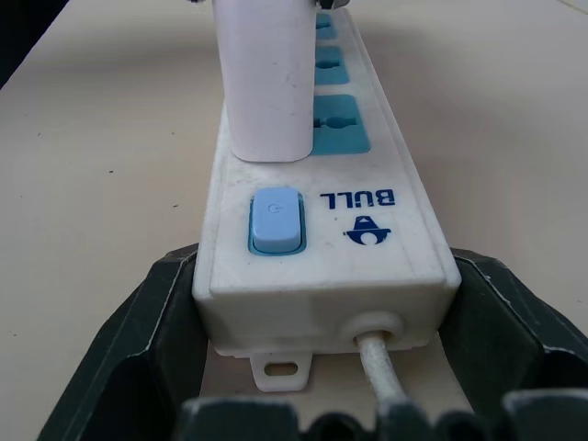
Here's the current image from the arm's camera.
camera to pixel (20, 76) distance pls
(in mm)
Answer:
215 millimetres
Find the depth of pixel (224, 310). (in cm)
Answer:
7.5 centimetres
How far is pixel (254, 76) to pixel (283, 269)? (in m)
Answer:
0.044 metres
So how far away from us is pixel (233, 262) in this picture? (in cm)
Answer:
7.6 centimetres
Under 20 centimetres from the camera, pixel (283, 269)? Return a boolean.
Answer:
true
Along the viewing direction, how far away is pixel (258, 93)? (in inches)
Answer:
3.4 inches
